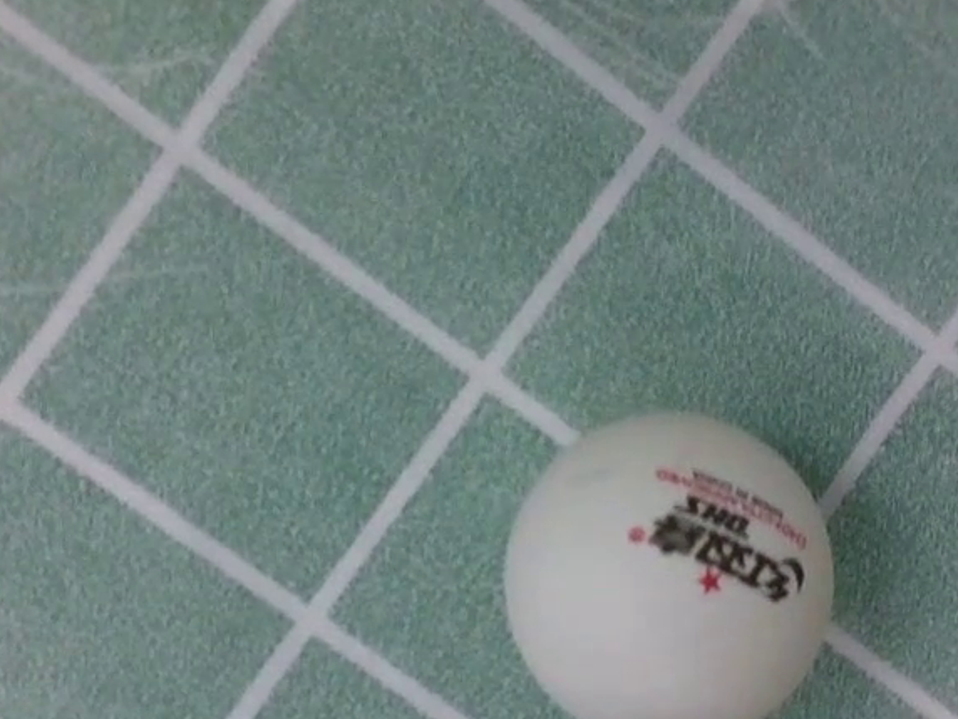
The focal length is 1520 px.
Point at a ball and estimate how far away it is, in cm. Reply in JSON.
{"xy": [669, 585], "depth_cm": 16.7}
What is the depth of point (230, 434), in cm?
19.8
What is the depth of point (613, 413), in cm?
20.2
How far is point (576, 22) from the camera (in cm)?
19.7
